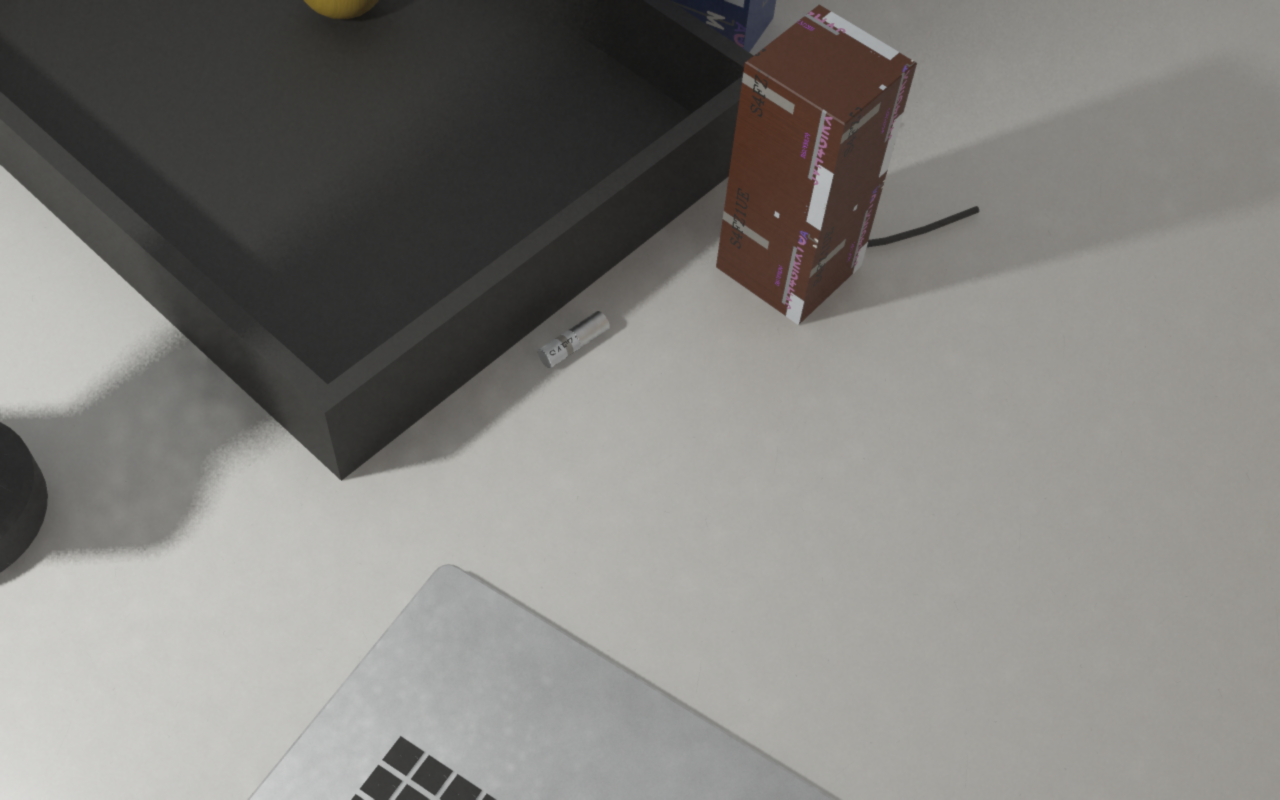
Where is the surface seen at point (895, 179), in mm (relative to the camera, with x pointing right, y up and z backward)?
(185, 160, -1028)

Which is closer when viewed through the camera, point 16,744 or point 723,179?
point 16,744

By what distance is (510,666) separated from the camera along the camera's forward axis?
31.08 inches

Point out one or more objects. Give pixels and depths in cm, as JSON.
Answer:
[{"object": "box", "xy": [810, 160], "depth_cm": 83.4}]

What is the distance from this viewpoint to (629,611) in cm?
82.5

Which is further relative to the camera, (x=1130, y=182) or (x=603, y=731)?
(x=1130, y=182)

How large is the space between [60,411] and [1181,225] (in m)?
0.772

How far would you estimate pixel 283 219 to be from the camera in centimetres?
97.6

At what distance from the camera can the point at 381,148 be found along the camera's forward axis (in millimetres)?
1017

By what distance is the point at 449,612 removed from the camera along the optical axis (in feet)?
2.645

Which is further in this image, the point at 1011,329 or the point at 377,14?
the point at 377,14

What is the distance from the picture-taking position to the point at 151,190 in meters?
0.985

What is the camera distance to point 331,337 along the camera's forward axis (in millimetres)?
921

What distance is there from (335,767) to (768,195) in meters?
0.423

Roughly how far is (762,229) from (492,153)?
8.89 inches

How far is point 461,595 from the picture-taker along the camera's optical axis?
812 mm

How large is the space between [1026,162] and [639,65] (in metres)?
0.295

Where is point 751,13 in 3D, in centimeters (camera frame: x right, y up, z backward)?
(8.3, 28.7, -105.4)
